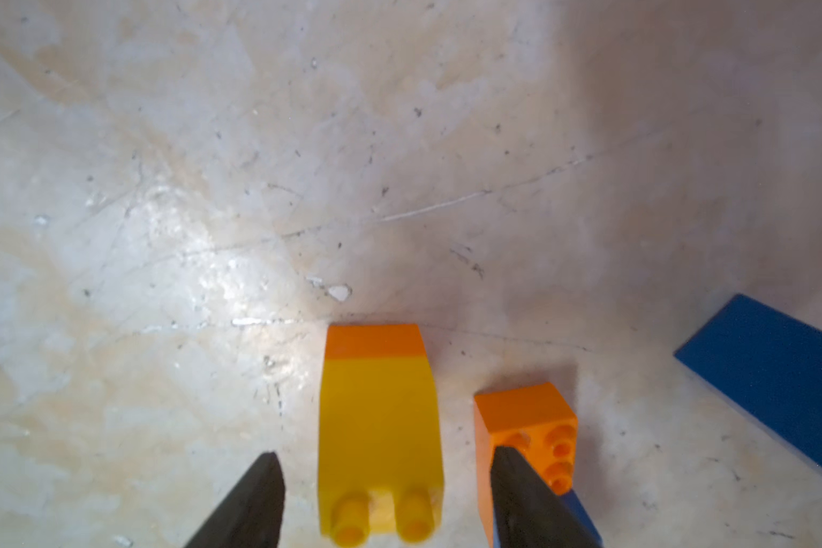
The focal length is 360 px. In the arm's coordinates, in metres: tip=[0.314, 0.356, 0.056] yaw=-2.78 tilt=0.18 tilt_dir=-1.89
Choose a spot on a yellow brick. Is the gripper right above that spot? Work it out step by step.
Yellow brick: at (379, 427)
Where the gripper would land: (386, 480)
Error right in the picture ~ -0.002 m
Error up in the picture ~ 0.012 m
Picture right, in the arm's axes = (cos(yaw), sin(yaw)) = (cos(-2.78), sin(-2.78)) = (-0.935, -0.354)
Picture up, in the arm's axes = (-sin(yaw), cos(yaw)) = (0.354, -0.935)
Move = error right * picture right + error up * picture up = -0.002 * (-0.935, -0.354) + 0.012 * (0.354, -0.935) = (0.006, -0.011) m
Goal = tip + move = (0.314, 0.356) + (0.006, -0.011) = (0.320, 0.345) m
Length of the move = sqrt(0.006**2 + (-0.011)**2) = 0.013 m
Lined up (within 0.02 m)? 0.013 < 0.02, so yes
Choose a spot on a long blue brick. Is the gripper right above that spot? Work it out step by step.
Long blue brick: at (783, 384)
Where the gripper would land: (386, 480)
Error right in the picture ~ 0.125 m
Error up in the picture ~ 0.013 m
Picture right, in the arm's axes = (cos(yaw), sin(yaw)) = (cos(-2.78), sin(-2.78)) = (-0.935, -0.354)
Picture up, in the arm's axes = (-sin(yaw), cos(yaw)) = (0.354, -0.935)
Move = error right * picture right + error up * picture up = 0.125 * (-0.935, -0.354) + 0.013 * (0.354, -0.935) = (-0.112, -0.056) m
Goal = tip + move = (0.314, 0.356) + (-0.112, -0.056) = (0.202, 0.300) m
Length of the move = sqrt((-0.112)**2 + (-0.056)**2) = 0.125 m
Lined up (within 0.02 m)? 0.125 >= 0.02, so no
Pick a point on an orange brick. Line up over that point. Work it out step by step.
Orange brick: at (523, 411)
Where the gripper would land: (386, 480)
Error right in the picture ~ 0.054 m
Error up in the picture ~ -0.007 m, after correcting for the viewing angle (in raw pixels, the point is above the landing spot)
Picture right, in the arm's axes = (cos(yaw), sin(yaw)) = (cos(-2.78), sin(-2.78)) = (-0.935, -0.354)
Picture up, in the arm's axes = (-sin(yaw), cos(yaw)) = (0.354, -0.935)
Move = error right * picture right + error up * picture up = 0.054 * (-0.935, -0.354) + (-0.007) * (0.354, -0.935) = (-0.053, -0.013) m
Goal = tip + move = (0.314, 0.356) + (-0.053, -0.013) = (0.261, 0.343) m
Length of the move = sqrt((-0.053)**2 + (-0.013)**2) = 0.055 m
Lined up already (within 0.02 m)? 0.055 >= 0.02, so no
